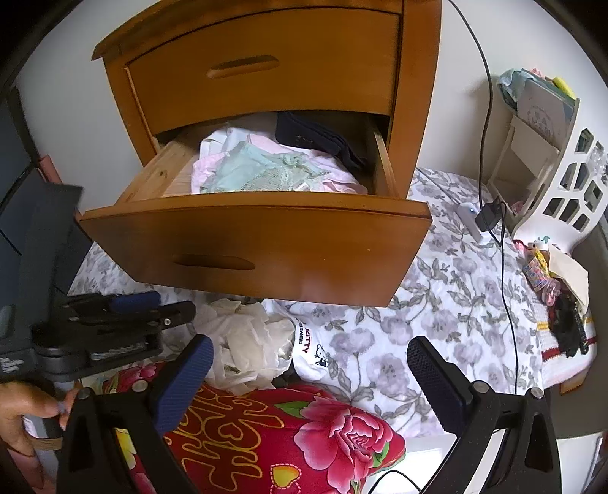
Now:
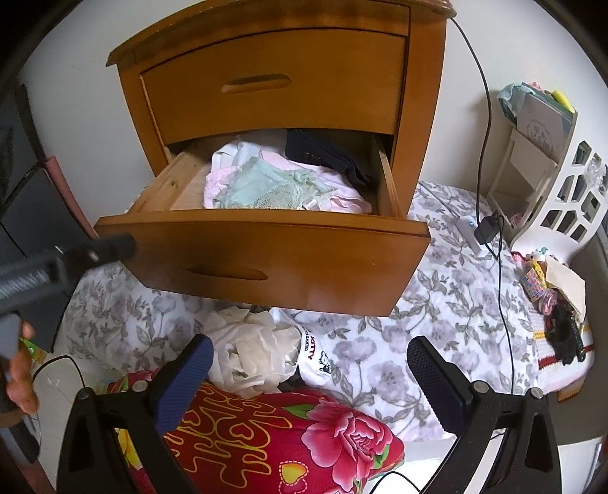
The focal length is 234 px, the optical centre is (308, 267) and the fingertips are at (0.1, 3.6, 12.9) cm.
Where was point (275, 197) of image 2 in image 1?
[262, 181]
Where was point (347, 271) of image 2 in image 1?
[342, 257]
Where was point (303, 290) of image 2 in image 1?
[296, 280]
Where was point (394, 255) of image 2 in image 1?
[391, 239]
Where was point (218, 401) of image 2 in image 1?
[207, 399]
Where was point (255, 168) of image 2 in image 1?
[243, 153]
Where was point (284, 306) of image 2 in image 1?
[278, 296]
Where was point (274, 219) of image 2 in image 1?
[262, 202]
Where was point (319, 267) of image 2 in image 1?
[310, 254]
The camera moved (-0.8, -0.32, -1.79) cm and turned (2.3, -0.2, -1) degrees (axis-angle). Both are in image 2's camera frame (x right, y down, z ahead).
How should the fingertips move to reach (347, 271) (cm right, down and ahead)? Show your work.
Match in image 1: (342, 257)
Lens distortion: small
With the camera's turn undone = (342, 257) rotated by (-2.3, 0.2, 1) degrees = (343, 267)
Parallax in x = 343 - 347 = -4 px, too small to triangulate
Depth by eye ≈ 21.0 cm
Right of the camera = (x - centre x) × depth / focal length = (347 - 308) × 21.0 / 234 = 3.5 cm
Down from the camera = (y - centre y) × depth / focal length = (271 - 267) × 21.0 / 234 = 0.4 cm
From the fingertips = (right, down, depth) - fingertips = (3.5, 0.4, 21.0) - (0.1, 3.6, 12.9) = (3.4, -3.2, 8.1) cm
Is that point where the fingertips would close? no
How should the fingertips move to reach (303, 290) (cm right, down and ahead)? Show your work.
Match in image 1: (296, 280)
Lens distortion: small
With the camera's turn undone = (296, 280) rotated by (-2.3, 0.2, 1) degrees = (296, 289)
Parallax in x = 296 - 303 = -7 px, too small to triangulate
Depth by eye ≈ 24.9 cm
Right of the camera = (x - centre x) × depth / focal length = (303 - 308) × 24.9 / 234 = -0.5 cm
Down from the camera = (y - centre y) × depth / focal length = (290 - 267) × 24.9 / 234 = 2.4 cm
From the fingertips = (right, down, depth) - fingertips = (-0.5, 2.4, 24.9) - (0.1, 3.6, 12.9) = (-0.6, -1.2, 12.0) cm
Is that point where the fingertips would close? no
